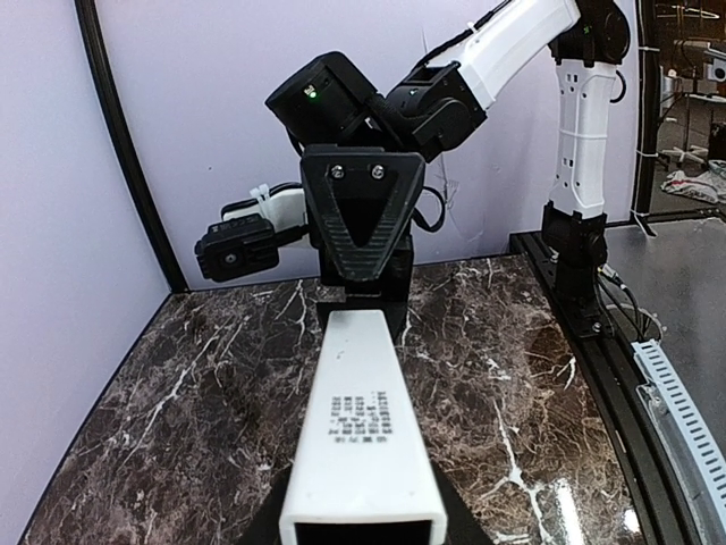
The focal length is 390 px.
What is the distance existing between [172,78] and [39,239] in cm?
37.6

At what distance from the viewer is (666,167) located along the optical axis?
8.737 ft

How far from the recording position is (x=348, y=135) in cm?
27.9

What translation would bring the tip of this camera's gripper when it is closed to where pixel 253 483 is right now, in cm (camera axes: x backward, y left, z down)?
(-28.1, 11.2, 17.3)

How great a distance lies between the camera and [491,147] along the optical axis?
0.644m

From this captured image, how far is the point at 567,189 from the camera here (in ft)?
1.402

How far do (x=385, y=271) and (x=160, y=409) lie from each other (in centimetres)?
42.1

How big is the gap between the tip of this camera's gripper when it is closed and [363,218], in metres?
0.137

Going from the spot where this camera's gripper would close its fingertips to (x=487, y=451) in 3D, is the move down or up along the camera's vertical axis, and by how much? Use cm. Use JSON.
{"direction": "down", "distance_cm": 12.9}

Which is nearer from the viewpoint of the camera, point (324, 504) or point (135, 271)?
point (324, 504)

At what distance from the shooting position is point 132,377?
0.556 m

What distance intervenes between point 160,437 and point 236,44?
2.082ft

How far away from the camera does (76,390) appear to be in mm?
498

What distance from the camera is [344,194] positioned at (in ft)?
0.652

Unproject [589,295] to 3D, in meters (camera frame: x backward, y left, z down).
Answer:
(-0.488, -0.337, 0.030)

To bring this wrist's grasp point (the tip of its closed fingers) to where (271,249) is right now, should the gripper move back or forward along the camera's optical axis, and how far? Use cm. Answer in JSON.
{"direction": "forward", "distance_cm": 15.9}

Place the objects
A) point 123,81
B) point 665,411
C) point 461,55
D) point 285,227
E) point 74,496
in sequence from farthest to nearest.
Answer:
1. point 123,81
2. point 74,496
3. point 665,411
4. point 461,55
5. point 285,227

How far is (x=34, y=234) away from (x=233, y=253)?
1.537 ft

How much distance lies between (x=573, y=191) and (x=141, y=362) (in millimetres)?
700

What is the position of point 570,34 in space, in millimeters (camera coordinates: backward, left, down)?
(-328, -239, -265)

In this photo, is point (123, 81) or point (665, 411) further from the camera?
point (123, 81)

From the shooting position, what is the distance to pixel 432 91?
0.281 metres

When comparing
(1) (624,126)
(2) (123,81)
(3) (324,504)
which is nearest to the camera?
(3) (324,504)

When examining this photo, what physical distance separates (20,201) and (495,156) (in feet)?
2.615

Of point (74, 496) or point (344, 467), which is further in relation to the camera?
point (74, 496)

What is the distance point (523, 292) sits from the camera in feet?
1.855

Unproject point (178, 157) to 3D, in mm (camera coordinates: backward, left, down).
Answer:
(-696, 347, -232)
